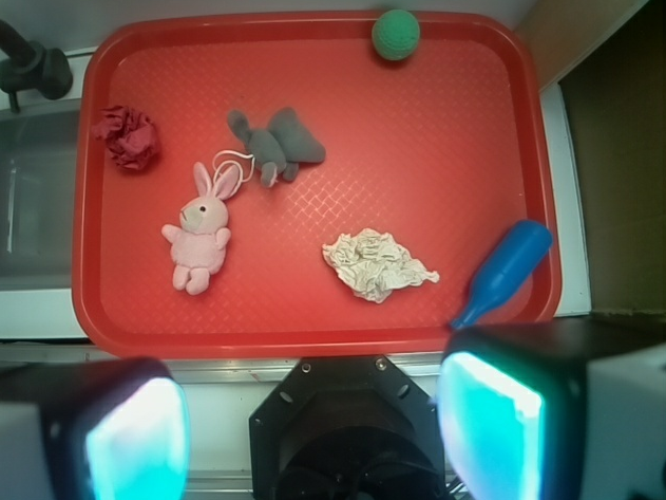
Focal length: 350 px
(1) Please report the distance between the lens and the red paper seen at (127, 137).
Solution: About 273 mm
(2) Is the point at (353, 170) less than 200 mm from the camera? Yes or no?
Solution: No
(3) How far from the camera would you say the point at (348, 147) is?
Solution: About 307 mm
